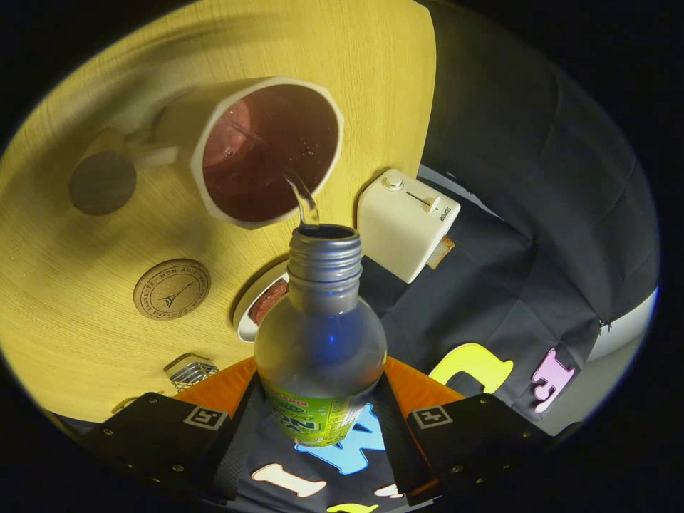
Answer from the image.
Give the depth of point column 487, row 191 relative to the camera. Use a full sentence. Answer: Looking through the camera, point column 487, row 191 is about 0.692 m away.
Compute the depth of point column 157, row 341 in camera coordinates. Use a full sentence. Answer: The range from the camera to point column 157, row 341 is 0.219 m.
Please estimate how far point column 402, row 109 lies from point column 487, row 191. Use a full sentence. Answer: A string stretched from point column 402, row 109 to point column 487, row 191 would measure 0.556 m.
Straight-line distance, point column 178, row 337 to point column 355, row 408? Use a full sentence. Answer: The straight-line distance between point column 178, row 337 and point column 355, row 408 is 0.286 m.
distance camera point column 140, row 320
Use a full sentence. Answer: The camera sees point column 140, row 320 at a depth of 0.182 m.
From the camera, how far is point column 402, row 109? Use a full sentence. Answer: Point column 402, row 109 is at a depth of 0.321 m.
